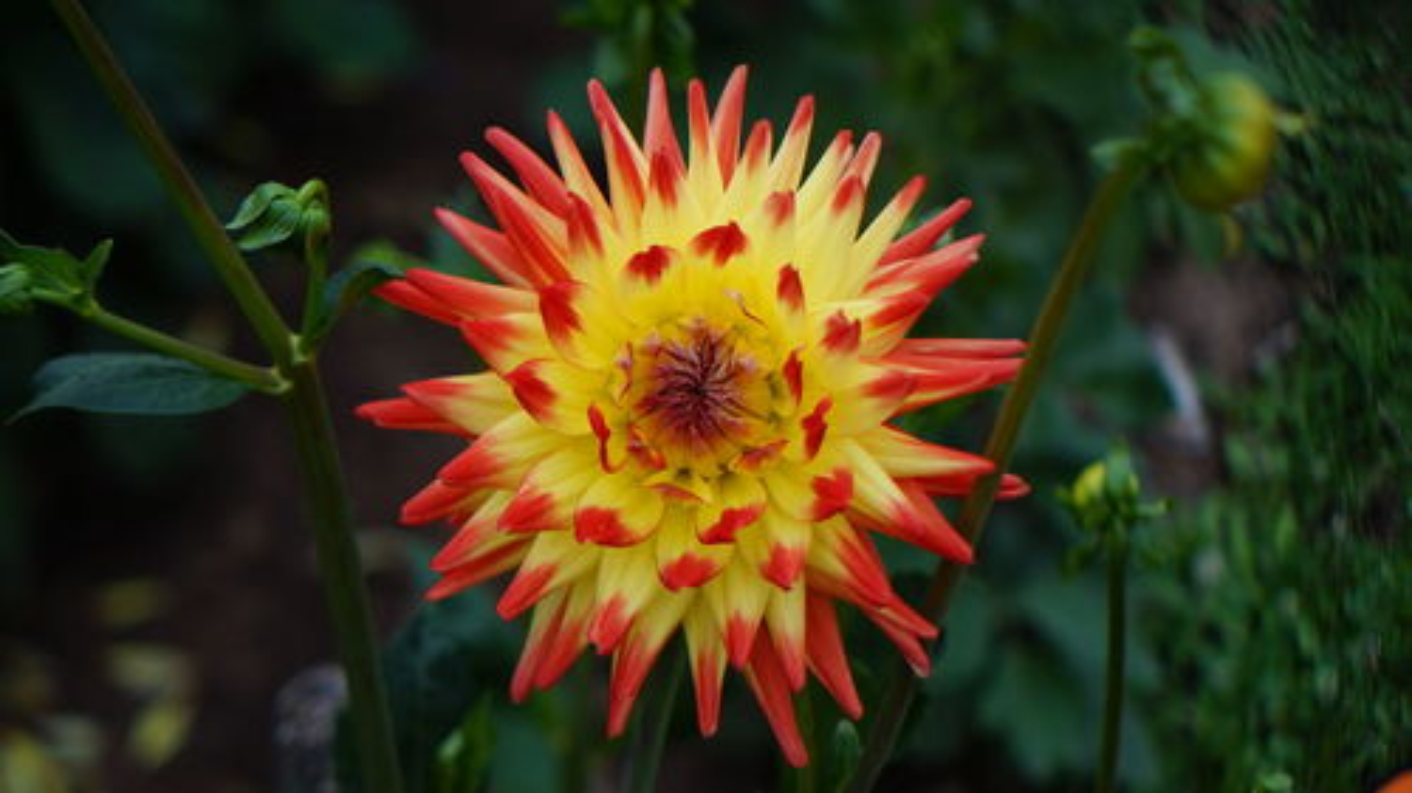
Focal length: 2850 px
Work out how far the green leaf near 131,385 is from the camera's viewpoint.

Roughly 53.0 centimetres

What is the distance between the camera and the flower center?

Roughly 53.7 centimetres

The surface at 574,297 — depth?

Roughly 50.9 centimetres

